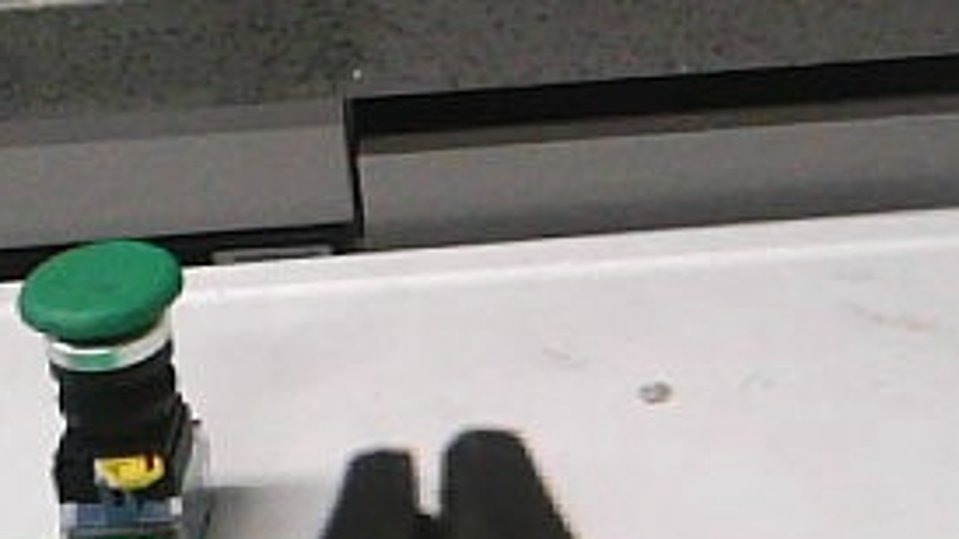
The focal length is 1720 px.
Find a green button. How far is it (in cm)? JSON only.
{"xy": [99, 295], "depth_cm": 39.5}
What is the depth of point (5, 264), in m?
0.572
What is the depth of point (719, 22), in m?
0.519
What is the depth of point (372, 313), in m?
0.528
